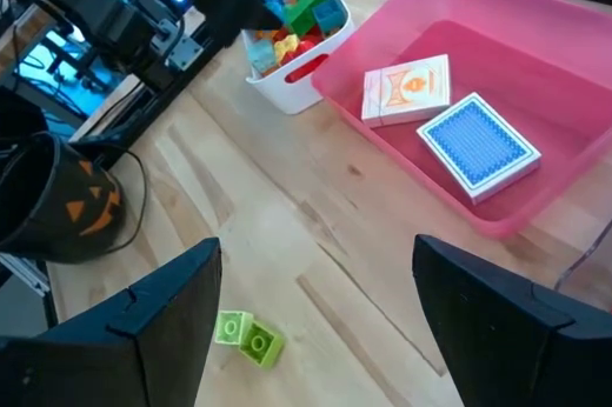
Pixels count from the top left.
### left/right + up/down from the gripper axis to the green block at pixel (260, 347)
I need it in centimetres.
The alignment correction needed for the green block at pixel (260, 347) in gripper coordinates is 3.8 cm to the left and 21.1 cm down.

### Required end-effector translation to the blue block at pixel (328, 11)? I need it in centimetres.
Using the gripper's own axes, the move from the fingertips to the blue block at pixel (328, 11) is 3.8 cm to the right, 10.0 cm up and 43.3 cm forward.

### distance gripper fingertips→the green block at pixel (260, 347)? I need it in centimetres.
From the end effector fingertips to the green block at pixel (260, 347) it is 28.9 cm.

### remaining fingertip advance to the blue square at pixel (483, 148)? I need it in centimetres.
To be level with the blue square at pixel (483, 148), the gripper must still advance 23.9 cm.

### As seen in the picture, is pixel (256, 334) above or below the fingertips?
Pixel (256, 334) appears below the fingertips in the picture.

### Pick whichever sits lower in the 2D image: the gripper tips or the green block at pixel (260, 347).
In the 2D image, the green block at pixel (260, 347) appears lower than the gripper tips.

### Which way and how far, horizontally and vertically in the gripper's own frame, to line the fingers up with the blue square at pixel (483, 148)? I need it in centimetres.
Aligning the claw with the blue square at pixel (483, 148) in the gripper frame takes 16.3 cm to the right and 2.8 cm down.

